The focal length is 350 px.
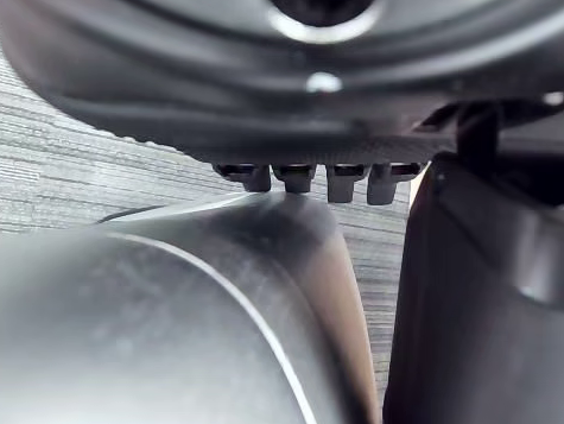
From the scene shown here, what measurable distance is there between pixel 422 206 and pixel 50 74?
2.57 inches

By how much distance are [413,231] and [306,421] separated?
0.04 meters

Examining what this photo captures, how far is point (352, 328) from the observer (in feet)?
0.31

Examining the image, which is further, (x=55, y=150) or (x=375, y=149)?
(x=55, y=150)

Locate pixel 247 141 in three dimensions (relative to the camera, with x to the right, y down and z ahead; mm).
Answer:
(-7, -15, 75)

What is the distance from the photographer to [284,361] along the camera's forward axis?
0.218 feet

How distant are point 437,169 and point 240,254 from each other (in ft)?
0.15

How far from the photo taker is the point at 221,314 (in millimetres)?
66

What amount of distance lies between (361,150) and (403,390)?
0.05 meters

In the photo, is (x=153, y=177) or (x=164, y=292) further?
(x=153, y=177)

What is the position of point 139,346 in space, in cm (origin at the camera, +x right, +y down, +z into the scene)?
(-2.2, 2.1, 5.9)

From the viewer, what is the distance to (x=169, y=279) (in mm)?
70

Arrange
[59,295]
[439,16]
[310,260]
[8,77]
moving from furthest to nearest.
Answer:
[8,77] → [310,260] → [59,295] → [439,16]

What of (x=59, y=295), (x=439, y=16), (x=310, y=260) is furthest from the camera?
(x=310, y=260)

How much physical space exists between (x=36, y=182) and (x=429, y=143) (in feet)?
1.62

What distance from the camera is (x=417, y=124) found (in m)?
0.06

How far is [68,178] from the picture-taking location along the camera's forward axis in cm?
46.5

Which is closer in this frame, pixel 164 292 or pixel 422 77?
pixel 422 77

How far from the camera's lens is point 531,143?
4.9cm

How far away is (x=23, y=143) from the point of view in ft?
1.46

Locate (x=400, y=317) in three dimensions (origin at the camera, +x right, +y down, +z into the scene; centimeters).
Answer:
(2.3, 2.1, 6.6)

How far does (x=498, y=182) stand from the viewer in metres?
0.05

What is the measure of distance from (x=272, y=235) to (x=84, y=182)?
44.3cm
